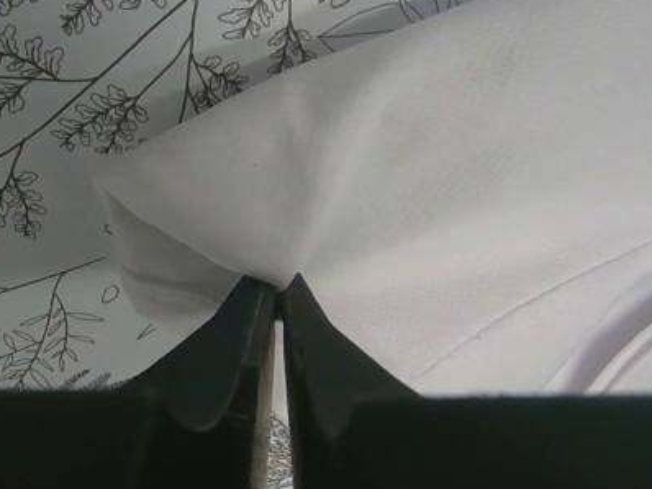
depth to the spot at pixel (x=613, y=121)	14cm
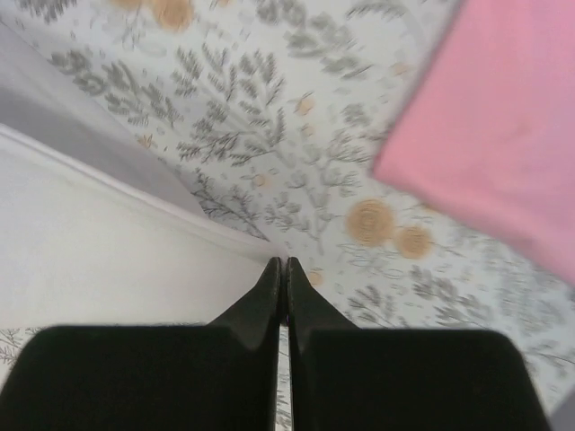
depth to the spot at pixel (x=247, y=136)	28cm
